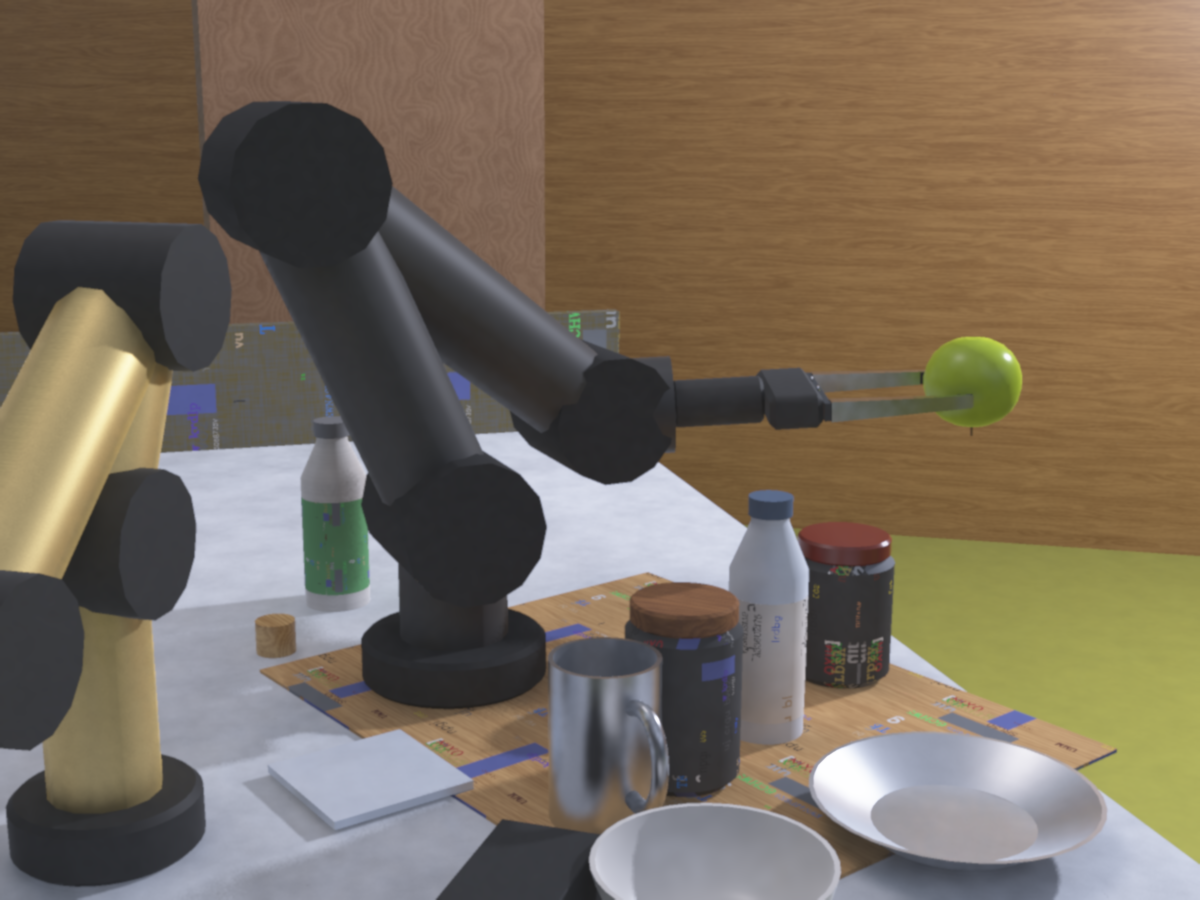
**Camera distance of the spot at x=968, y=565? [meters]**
3.550 m

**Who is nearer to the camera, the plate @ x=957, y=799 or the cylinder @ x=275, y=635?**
The plate

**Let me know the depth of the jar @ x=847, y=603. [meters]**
1.117 m

